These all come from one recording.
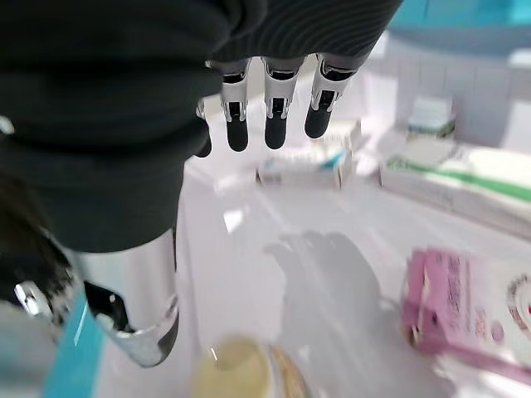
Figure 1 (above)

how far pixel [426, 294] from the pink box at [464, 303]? The vector from pixel [426, 294] to the pink box at [464, 303] has a length of 2.2 centimeters.
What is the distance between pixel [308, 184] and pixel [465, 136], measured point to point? From pixel [308, 184] to pixel [465, 136] it is 18.6 centimeters.
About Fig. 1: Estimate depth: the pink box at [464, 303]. Seen from the camera, the pink box at [464, 303] lies at a depth of 17.2 centimeters.
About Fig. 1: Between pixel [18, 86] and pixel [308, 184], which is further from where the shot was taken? Between pixel [308, 184] and pixel [18, 86], the object deeper in the scene is pixel [308, 184].
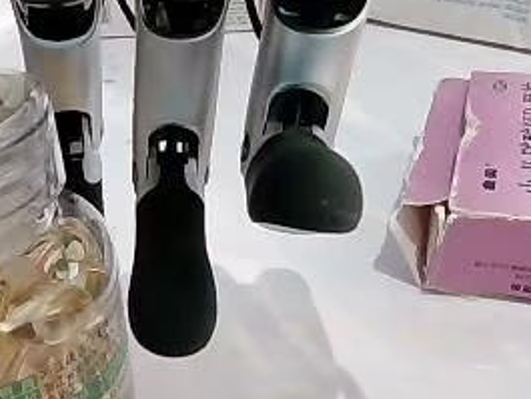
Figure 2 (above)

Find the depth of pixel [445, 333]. Relative to the camera, pixel [445, 333] sits at a depth of 18.6 centimeters.
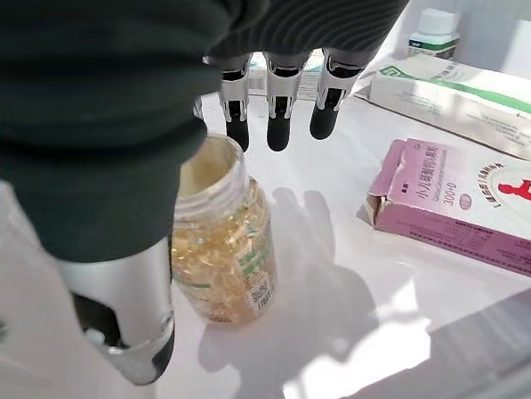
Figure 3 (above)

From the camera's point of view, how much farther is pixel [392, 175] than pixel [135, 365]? The depth offset of pixel [392, 175] relative to pixel [135, 365] is 11.5 centimeters.
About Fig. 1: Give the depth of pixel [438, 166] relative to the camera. The distance from the camera to pixel [438, 166] is 27.6 centimeters.
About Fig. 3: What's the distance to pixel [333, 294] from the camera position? As far as I can tell, pixel [333, 294] is 17.1 centimeters from the camera.
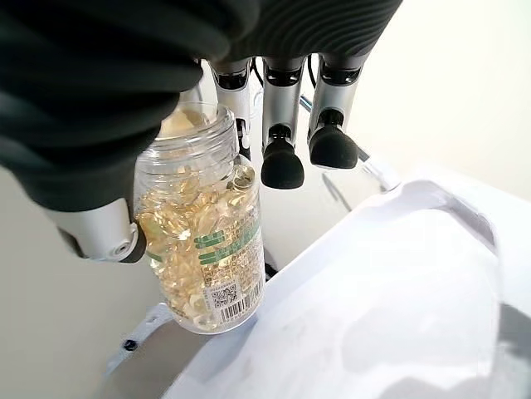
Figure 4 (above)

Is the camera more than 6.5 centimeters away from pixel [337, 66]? Yes
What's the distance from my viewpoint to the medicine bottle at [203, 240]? The medicine bottle at [203, 240] is at a depth of 10.1 centimeters.
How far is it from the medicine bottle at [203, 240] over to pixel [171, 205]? The 3D distance between the medicine bottle at [203, 240] and pixel [171, 205] comes to 1.8 centimeters.
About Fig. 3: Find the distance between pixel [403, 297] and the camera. The z-distance from the camera to pixel [403, 297] is 16.5 centimeters.
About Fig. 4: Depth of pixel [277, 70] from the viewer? In camera coordinates, pixel [277, 70] has a depth of 10.8 centimeters.
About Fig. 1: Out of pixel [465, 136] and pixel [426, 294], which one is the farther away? Of pixel [465, 136] and pixel [426, 294], the one with the larger depth is pixel [465, 136].
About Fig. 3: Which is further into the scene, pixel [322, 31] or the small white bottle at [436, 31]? Comparing pixel [322, 31] with the small white bottle at [436, 31], the object at greater depth is the small white bottle at [436, 31].
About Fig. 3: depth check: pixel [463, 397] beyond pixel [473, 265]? No
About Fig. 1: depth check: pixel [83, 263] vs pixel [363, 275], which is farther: Checking pixel [83, 263] against pixel [363, 275], the farther from the camera turns out to be pixel [363, 275].
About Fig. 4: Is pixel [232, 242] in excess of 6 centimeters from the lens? Yes
